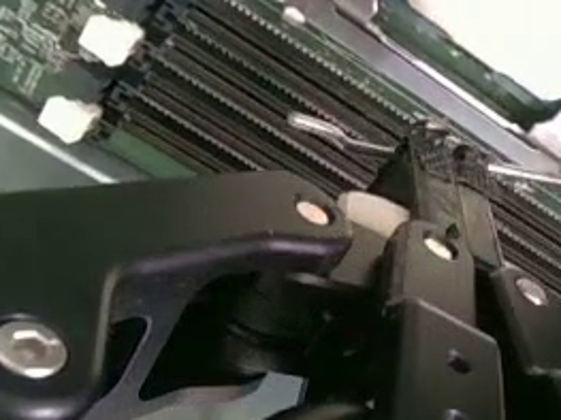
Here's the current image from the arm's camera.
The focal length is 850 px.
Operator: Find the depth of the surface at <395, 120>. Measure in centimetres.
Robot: The z-distance from the camera to the surface at <395, 120> is 17.8 centimetres.
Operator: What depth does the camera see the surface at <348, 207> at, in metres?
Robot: From the viewpoint of this photo, the surface at <348, 207> is 0.126 metres away.
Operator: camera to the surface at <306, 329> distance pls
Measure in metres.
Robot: In camera coordinates, the surface at <306, 329> has a depth of 0.111 metres.
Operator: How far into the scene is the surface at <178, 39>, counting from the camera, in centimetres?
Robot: In this image, the depth of the surface at <178, 39> is roughly 17.4 centimetres.
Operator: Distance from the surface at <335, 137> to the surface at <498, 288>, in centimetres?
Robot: The Euclidean distance from the surface at <498, 288> to the surface at <335, 137> measures 7.0 centimetres.
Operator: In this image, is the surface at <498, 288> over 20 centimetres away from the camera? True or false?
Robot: false
